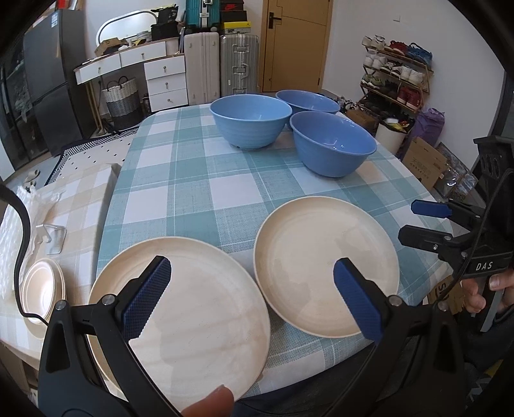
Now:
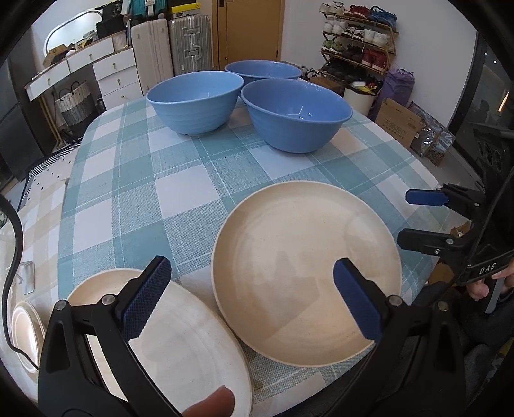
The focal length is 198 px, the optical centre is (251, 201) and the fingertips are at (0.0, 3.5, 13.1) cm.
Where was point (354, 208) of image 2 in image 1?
[368, 226]
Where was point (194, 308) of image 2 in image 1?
[234, 277]
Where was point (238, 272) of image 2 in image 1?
[270, 259]
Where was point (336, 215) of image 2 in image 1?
[353, 228]
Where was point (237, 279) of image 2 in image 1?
[269, 263]
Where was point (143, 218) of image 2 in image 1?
[197, 206]
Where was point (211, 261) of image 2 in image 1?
[253, 247]
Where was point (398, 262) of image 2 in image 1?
[397, 272]
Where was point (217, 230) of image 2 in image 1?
[258, 224]
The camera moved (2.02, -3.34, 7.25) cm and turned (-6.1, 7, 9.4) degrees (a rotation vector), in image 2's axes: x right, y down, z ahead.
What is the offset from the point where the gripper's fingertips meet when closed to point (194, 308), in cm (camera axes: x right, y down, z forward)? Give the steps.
Same point in image 1: (234, 277)
Lens distortion: too large to triangulate
Depth ≈ 17.8 cm
Right of the camera ≈ -5.9 cm
Down from the camera ≈ 11.1 cm
From the fingertips = (right, down, depth) − fingertips = (-5.9, 11.1, 17.8) − (0.0, 3.5, 13.1) = (-5.9, 7.6, 4.7) cm
Between the fingers? no
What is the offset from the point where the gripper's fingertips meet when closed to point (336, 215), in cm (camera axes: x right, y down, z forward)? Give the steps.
Same point in image 1: (353, 228)
Lens distortion: significant, but it mostly cancels in the depth
Corrected for the turn = (353, 228) rotated by (6.1, -7, -9.4) degrees = (325, 192)
Disparity in y = 192 − 215 = -23 px
Pixels from centre = 192 − 201 = -9 px
Depth = (focal length × move down − pixels from centre × move ahead) / disparity = (198 × (-3.34) − (-9) × 7.25) / (-23) = (-661.32 − (-65.25)) / (-23) = -596.07 / (-23) = 25.9 cm
Right of the camera ≈ 11.8 cm
Down from the camera ≈ 1.9 cm
From the fingertips = (right, down, depth) − fingertips = (11.8, 1.9, 25.9) − (0.0, 3.5, 13.1) = (11.8, -1.6, 12.8) cm
Between the fingers? no
